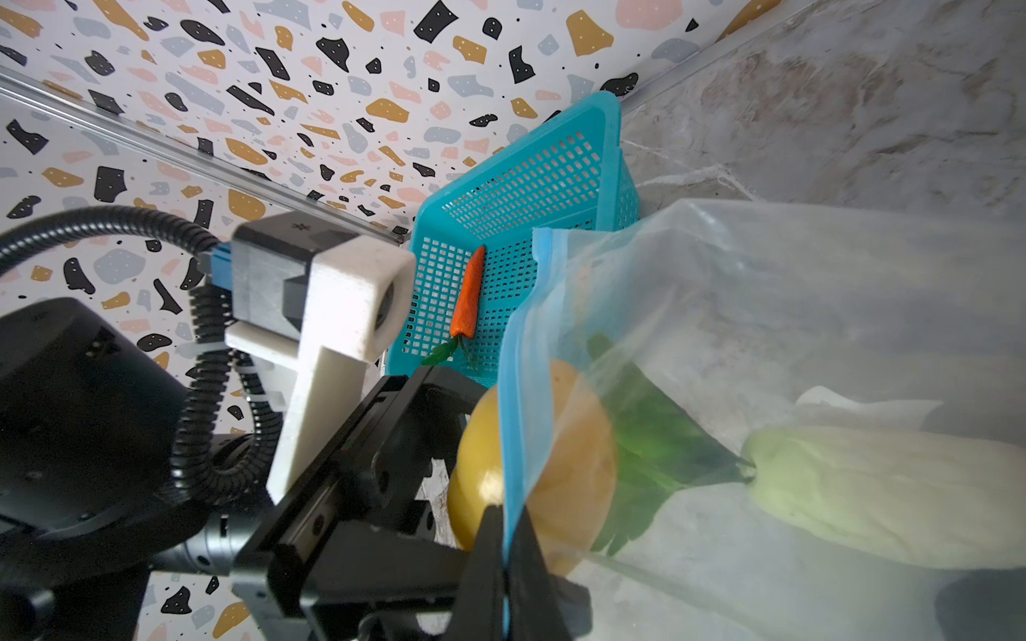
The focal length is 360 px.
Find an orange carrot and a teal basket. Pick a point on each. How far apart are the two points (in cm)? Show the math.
Orange carrot: pixel (465, 317), depth ≈ 51.3 cm
Teal basket: pixel (557, 181), depth ≈ 39.8 cm
Offset across the image ≈ 18.2 cm
Depth offset = 51.3 − 39.8 = 11.5 cm
Total distance = √(offset across the image² + depth offset²) = √(18.2² + 11.5²) = 21.5 cm
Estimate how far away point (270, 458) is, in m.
0.141
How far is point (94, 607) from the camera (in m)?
0.135
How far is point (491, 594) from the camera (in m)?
0.065
